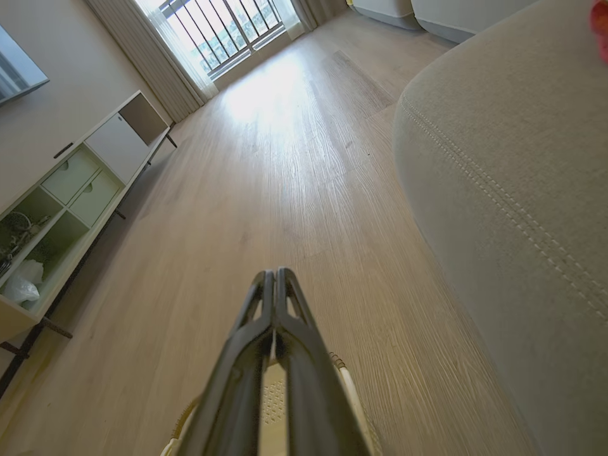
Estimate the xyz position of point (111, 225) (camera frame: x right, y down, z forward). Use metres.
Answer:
(-1.231, -0.017, 1.901)

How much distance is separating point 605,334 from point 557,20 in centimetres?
31.2

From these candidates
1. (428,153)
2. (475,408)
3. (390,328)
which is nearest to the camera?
(428,153)

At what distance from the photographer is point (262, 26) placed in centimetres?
304.7

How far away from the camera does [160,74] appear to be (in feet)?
9.747

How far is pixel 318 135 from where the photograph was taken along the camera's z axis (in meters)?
1.290

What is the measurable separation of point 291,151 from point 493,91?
105.5 centimetres

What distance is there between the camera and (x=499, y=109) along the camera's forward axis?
27.9cm

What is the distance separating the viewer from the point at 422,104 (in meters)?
0.382

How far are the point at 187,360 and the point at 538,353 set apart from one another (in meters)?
0.754

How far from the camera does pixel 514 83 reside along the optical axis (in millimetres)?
288

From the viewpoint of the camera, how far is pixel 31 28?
1.901 meters

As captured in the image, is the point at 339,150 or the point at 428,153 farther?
the point at 339,150

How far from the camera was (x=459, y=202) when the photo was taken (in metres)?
0.285

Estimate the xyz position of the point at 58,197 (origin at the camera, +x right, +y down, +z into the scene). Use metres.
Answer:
(-1.094, -0.134, 1.289)

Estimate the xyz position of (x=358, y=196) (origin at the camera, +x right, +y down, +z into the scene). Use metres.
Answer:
(0.148, -0.088, 0.889)

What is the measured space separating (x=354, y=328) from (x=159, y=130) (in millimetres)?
2205

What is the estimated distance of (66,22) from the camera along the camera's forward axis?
7.411 feet

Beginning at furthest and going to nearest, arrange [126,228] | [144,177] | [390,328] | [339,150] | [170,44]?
[170,44]
[144,177]
[126,228]
[339,150]
[390,328]

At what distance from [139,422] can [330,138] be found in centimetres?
107.4

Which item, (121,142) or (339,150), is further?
(121,142)

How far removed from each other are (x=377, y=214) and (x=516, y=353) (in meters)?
0.577

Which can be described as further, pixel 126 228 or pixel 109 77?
pixel 109 77
